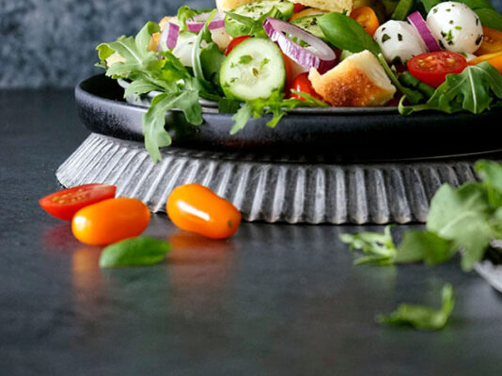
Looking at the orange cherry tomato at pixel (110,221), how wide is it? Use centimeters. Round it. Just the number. 2
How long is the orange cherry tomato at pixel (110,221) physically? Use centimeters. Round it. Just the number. 4
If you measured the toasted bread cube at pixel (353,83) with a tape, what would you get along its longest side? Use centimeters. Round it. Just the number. 4
